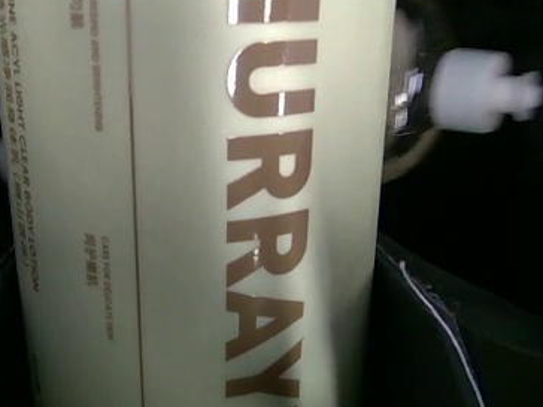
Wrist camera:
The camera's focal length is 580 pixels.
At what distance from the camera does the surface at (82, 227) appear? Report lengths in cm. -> 8.4
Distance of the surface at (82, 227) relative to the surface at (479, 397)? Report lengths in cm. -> 5.7
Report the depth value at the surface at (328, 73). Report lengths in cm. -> 8.2
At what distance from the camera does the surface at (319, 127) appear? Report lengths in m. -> 0.083
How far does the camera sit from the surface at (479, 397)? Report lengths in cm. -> 7.6
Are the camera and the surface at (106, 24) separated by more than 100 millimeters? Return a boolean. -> false
